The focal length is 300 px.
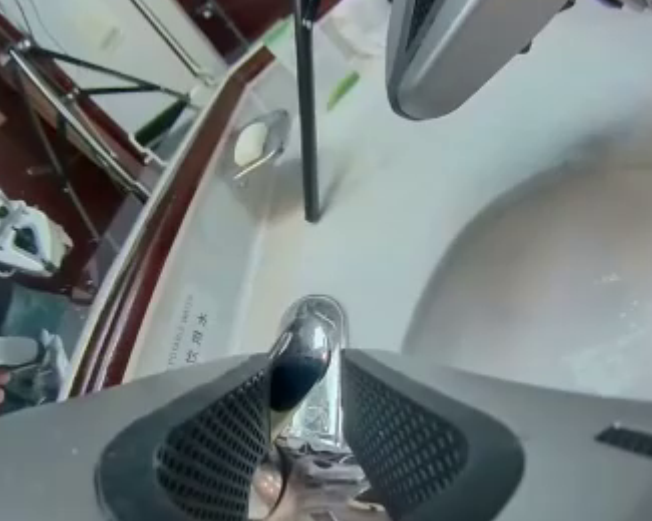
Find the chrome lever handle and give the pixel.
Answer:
[305,367]

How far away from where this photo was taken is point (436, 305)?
22.3cm

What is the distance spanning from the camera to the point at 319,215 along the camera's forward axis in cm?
32.7

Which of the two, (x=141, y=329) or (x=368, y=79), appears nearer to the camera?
(x=141, y=329)

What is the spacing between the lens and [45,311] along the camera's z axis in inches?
21.72

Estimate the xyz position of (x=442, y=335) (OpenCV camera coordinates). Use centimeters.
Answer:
(8.2, 5.5, 21.1)

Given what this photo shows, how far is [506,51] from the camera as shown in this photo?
0.247 feet

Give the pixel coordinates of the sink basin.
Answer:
(636, 273)

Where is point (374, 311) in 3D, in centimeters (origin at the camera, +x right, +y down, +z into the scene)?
(3.9, 4.2, 24.5)

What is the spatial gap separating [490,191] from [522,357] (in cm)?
13.7

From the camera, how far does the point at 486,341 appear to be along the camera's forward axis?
7.65 inches

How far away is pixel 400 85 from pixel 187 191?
0.785 feet

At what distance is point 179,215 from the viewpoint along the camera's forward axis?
260 millimetres

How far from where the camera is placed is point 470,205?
243mm

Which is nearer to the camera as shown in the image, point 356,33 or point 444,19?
point 444,19

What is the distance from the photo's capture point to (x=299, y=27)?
0.205 meters

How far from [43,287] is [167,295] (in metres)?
0.684

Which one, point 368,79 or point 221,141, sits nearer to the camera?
point 221,141

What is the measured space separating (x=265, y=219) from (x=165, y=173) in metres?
0.137
